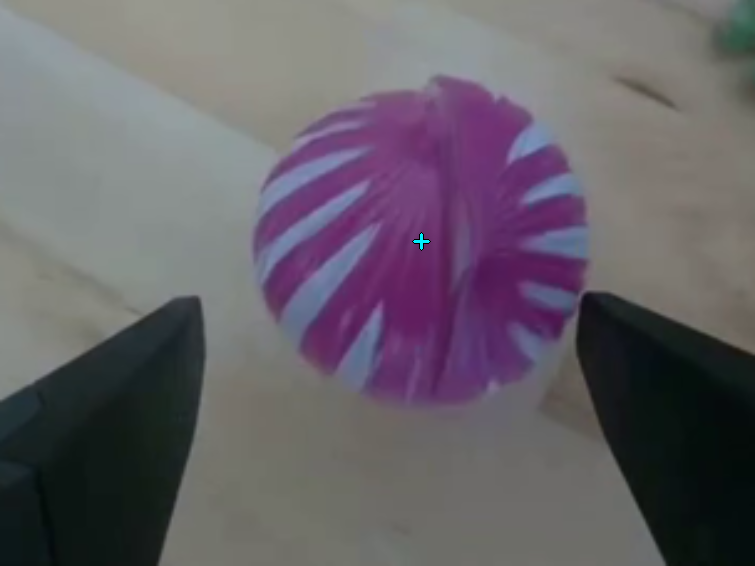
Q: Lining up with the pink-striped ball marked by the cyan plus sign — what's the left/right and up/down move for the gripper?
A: 0.003 meters to the right, then 0.015 meters up
